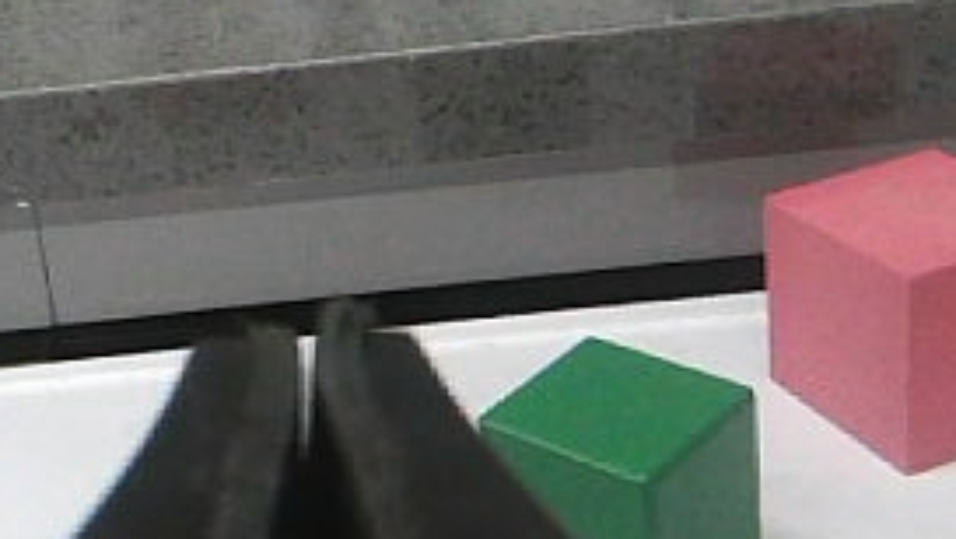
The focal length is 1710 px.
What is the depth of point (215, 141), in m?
0.55
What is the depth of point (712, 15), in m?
0.53
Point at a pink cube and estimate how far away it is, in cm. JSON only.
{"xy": [922, 281], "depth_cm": 44.5}
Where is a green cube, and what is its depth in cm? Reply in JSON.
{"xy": [635, 442], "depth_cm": 40.4}
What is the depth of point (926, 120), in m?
0.54
